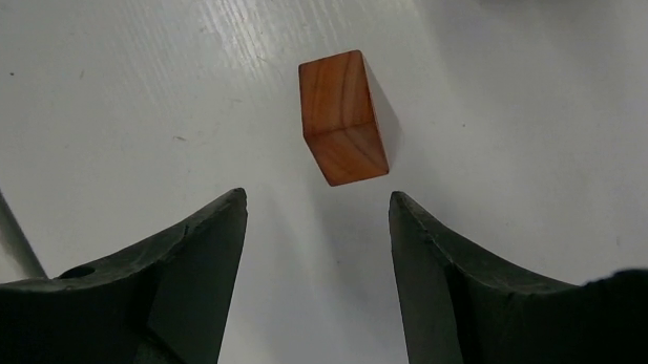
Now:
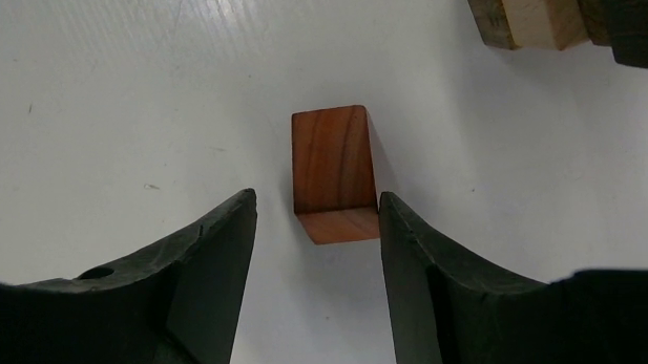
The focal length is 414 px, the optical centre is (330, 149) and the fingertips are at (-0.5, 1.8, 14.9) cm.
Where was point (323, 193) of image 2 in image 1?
[328, 117]
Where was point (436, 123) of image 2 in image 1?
[425, 63]
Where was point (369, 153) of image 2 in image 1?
[366, 84]
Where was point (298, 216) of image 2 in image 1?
[308, 142]
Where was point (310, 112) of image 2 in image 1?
[314, 61]
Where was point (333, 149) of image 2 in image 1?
[335, 85]
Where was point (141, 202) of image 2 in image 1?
[170, 155]
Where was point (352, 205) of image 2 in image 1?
[353, 124]
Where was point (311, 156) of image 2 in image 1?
[316, 93]
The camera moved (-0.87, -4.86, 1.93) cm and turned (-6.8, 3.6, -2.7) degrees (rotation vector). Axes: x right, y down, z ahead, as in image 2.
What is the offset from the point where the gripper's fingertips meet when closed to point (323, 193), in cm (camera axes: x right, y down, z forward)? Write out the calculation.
Match in image 1: (328, 117)
Lens distortion: small
Without the rotation = (328, 117) rotated by (6.8, -3.6, 2.7) degrees = (304, 66)
Parallax in y = 66 - 193 = -127 px
Pixels from centre = 66 - 149 = -83 px
Depth = (focal length × move down - pixels from centre × move ahead) / parallax = (414 × (-4.86) - (-83) × 1.93) / (-127) = (-2012.04 - (-160.19)) / (-127) = -1851.85 / (-127) = 14.6 cm
Right of the camera = (x - centre x) × depth / focal length = (323 - 330) × 14.6 / 414 = -0.2 cm
Down from the camera = (y - centre y) × depth / focal length = (193 - 149) × 14.6 / 414 = 1.6 cm
From the fingertips = (right, down, depth) - fingertips = (-0.2, 1.6, 14.6) - (-0.5, 1.8, 14.9) = (0.3, -0.2, -0.3) cm
Is that point where the fingertips would close? yes
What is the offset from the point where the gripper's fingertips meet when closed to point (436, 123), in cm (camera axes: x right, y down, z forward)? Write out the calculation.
Match in image 1: (425, 63)
Lens distortion: small
Without the rotation = (425, 63) rotated by (6.8, -3.6, 2.7) degrees = (406, 16)
Parallax in y = 16 - 123 = -107 px
Pixels from centre = 16 - 149 = -133 px
Depth = (focal length × move down - pixels from centre × move ahead) / parallax = (414 × (-4.86) - (-133) × 1.93) / (-107) = (-2012.04 - (-256.69)) / (-107) = -1755.35 / (-107) = 16.4 cm
Right of the camera = (x - centre x) × depth / focal length = (436 - 330) × 16.4 / 414 = 4.2 cm
Down from the camera = (y - centre y) × depth / focal length = (123 - 149) × 16.4 / 414 = -1.0 cm
From the fingertips = (right, down, depth) - fingertips = (4.2, -1.0, 16.4) - (-0.5, 1.8, 14.9) = (4.7, -2.8, 1.5) cm
Is that point where the fingertips would close? no
